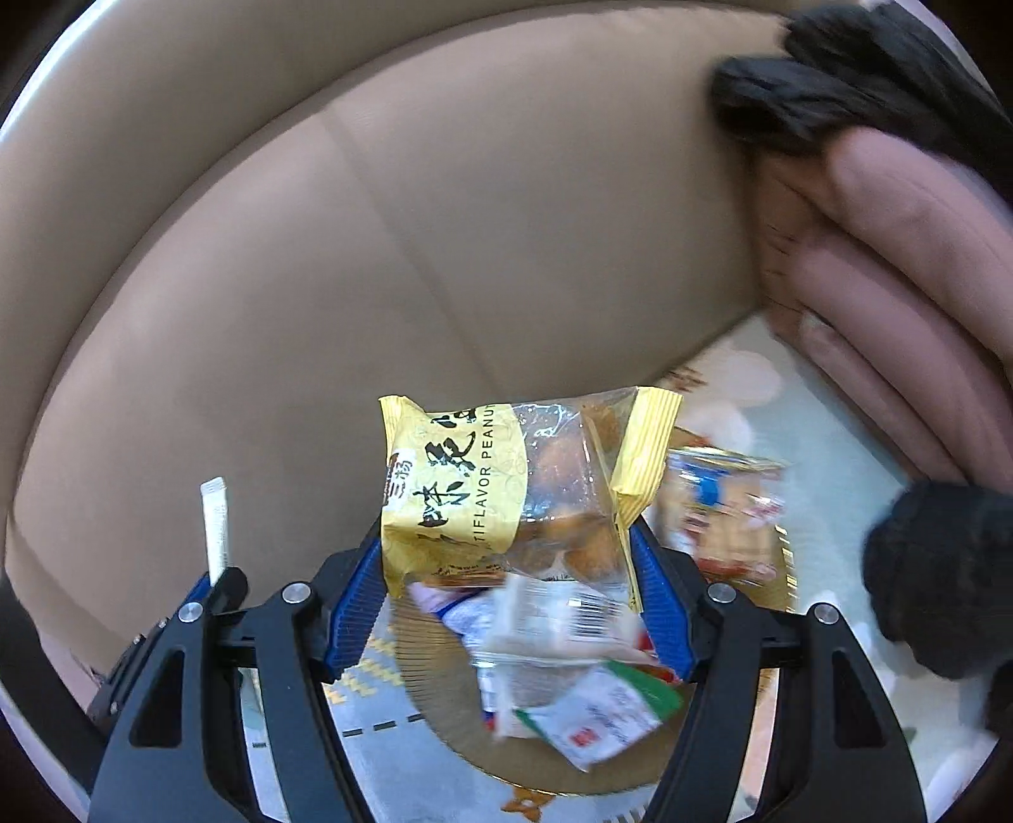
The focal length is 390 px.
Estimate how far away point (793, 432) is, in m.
0.321
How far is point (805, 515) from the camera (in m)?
0.275
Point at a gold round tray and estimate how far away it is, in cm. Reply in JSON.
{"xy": [434, 647], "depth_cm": 26.4}
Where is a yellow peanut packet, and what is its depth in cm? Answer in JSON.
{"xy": [536, 490], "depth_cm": 9.5}
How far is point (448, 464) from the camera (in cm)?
10.1
